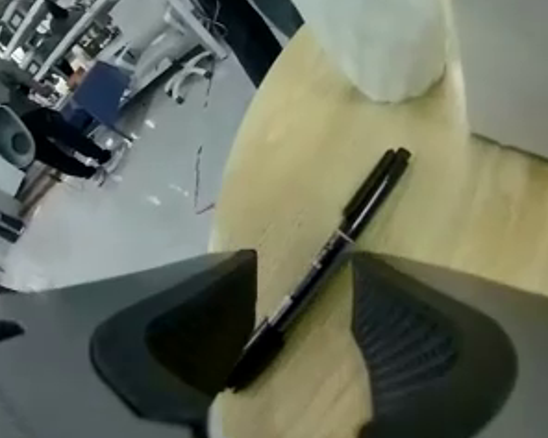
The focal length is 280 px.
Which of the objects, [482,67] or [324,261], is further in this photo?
[324,261]

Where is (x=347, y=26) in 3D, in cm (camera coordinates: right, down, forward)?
(3.1, -8.0, 9.6)

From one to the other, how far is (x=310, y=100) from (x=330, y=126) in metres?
0.03

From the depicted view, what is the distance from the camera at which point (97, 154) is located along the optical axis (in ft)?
7.12

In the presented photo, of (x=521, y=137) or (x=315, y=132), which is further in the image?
(x=315, y=132)

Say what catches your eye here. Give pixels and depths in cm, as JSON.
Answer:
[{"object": "pen", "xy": [326, 248], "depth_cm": 13.5}]

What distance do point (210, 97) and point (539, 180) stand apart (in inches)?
78.41

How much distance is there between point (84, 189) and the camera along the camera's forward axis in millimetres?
2633

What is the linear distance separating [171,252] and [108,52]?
2.05 meters

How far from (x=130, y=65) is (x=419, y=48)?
2381mm

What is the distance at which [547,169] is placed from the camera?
8.8cm

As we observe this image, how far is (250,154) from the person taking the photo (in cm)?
20.2

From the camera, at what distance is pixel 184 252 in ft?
4.53

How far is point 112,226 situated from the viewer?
1946mm

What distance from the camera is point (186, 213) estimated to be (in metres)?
1.48

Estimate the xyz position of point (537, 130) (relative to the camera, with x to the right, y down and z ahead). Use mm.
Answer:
(99, -25, 75)

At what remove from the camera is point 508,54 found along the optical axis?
59 mm

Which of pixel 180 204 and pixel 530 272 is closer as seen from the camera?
pixel 530 272
